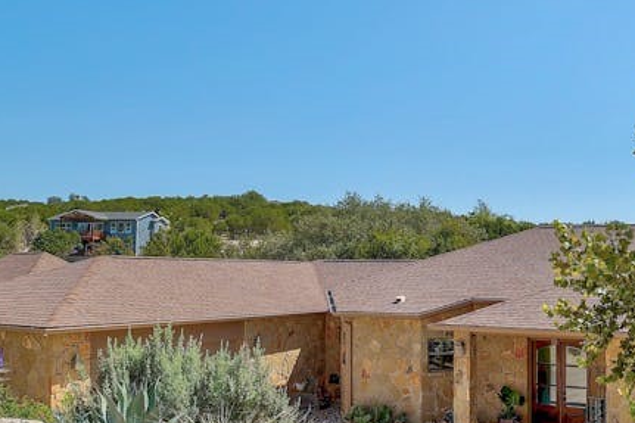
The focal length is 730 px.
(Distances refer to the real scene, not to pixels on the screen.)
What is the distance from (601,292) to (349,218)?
4709cm

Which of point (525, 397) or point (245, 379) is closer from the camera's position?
point (245, 379)

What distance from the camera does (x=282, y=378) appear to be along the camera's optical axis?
1868 cm

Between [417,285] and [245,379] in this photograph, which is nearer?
[245,379]

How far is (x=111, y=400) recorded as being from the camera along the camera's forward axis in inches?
357

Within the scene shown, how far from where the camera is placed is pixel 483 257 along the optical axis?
718 inches

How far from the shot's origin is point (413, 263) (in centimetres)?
2036

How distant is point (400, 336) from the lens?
15848 millimetres

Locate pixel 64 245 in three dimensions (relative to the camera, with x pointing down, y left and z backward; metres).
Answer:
(2.86, 17.95, -57.19)

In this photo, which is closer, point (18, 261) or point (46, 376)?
point (46, 376)

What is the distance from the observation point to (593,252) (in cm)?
746

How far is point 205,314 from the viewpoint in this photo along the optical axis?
700 inches

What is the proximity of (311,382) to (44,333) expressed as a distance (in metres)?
7.04

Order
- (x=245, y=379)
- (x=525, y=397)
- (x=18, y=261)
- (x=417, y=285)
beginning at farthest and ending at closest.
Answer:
(x=18, y=261) > (x=417, y=285) > (x=525, y=397) > (x=245, y=379)

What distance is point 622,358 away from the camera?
24.6 ft

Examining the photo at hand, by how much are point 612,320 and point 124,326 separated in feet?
37.1

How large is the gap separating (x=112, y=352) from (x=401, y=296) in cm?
766

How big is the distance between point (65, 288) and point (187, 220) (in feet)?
166

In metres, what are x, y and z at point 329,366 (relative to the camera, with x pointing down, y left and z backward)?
(4.37, -0.37, -20.28)

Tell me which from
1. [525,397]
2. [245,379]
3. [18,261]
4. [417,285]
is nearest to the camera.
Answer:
[245,379]

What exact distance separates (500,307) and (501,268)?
3.72 m

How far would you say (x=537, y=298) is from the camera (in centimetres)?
1360

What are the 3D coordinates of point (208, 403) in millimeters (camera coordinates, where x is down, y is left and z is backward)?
(2505, 1374, -9567)
